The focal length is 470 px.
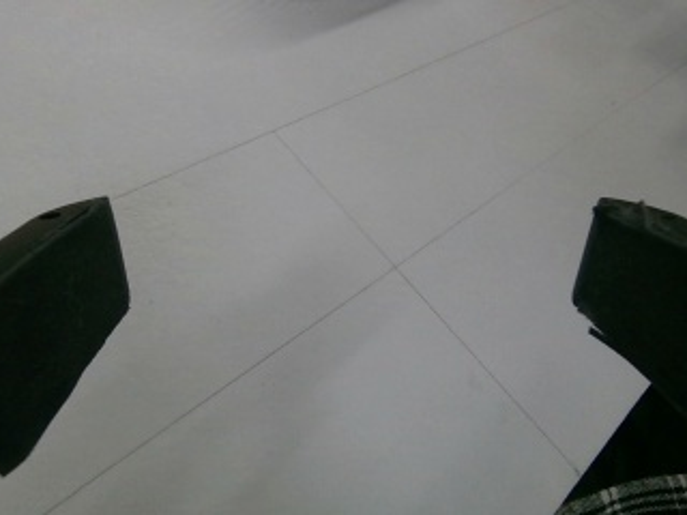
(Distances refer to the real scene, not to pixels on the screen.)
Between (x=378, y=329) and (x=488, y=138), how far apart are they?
14.2cm

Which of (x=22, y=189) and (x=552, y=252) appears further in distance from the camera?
(x=552, y=252)

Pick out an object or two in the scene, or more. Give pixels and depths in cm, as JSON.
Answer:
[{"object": "checked sleeve", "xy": [668, 494], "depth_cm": 18.1}]

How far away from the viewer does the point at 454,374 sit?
19.2 cm

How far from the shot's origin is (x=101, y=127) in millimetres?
208

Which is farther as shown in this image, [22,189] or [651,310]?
[22,189]

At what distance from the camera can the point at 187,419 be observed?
157 millimetres

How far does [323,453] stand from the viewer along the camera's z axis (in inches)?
6.41

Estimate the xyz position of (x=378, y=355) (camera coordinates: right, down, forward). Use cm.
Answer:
(1.4, 3.9, 18.7)

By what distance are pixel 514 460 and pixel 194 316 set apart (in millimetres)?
134

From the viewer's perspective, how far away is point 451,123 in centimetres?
26.9

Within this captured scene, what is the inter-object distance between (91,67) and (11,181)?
0.249 feet

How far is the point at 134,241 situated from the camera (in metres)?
0.184

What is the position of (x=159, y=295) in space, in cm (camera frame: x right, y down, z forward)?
(-7.1, 1.5, 17.6)

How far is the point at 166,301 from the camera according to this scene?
17.6cm

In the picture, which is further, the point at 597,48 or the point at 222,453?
the point at 597,48

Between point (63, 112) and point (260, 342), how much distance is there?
0.466ft

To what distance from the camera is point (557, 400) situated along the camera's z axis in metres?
0.198
